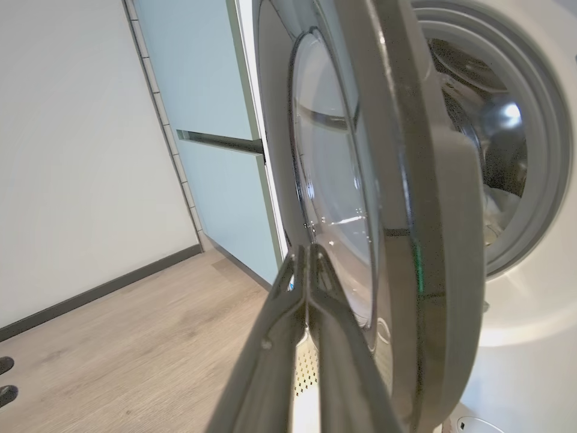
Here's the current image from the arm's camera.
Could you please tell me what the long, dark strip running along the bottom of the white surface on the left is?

It is a baseboard where the wall meets the floor.

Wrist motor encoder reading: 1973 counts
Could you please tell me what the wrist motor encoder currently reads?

The wrist motor encoder reads 1973 counts.

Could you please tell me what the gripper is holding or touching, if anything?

Apparently nothing

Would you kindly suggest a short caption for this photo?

Gripper beside an open front-loading washer

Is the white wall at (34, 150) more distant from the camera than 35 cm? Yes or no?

Yes

